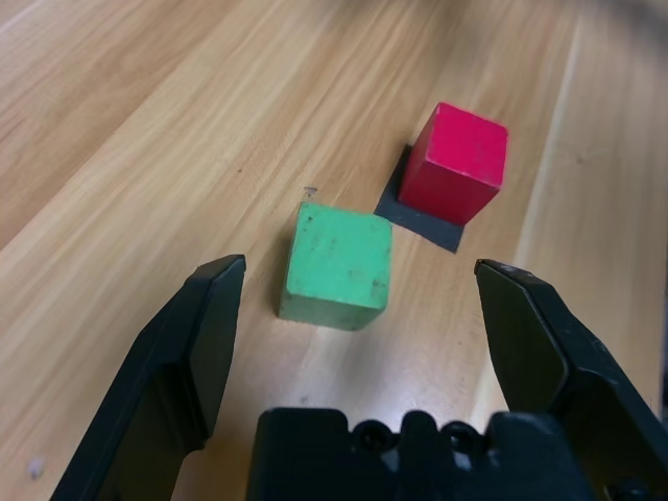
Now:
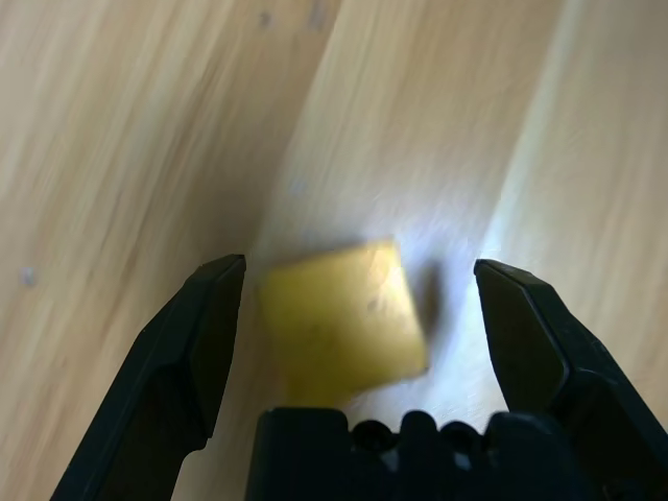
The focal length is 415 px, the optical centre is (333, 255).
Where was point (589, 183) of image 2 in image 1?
hidden
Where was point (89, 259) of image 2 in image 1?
hidden
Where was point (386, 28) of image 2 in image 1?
[408, 279]
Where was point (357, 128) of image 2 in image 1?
[383, 355]
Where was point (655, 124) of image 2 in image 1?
hidden
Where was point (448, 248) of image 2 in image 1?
hidden
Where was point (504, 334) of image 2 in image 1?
on the gripper
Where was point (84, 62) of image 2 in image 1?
[168, 272]
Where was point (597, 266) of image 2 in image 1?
out of view
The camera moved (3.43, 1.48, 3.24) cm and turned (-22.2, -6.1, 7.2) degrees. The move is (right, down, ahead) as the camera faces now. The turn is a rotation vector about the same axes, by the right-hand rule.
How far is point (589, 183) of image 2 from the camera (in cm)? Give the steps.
In image 1: hidden, so can't triangulate
Depth ~ 15.2 cm
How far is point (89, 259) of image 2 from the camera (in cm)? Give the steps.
In image 1: hidden, so can't triangulate
Depth ~ 14.6 cm
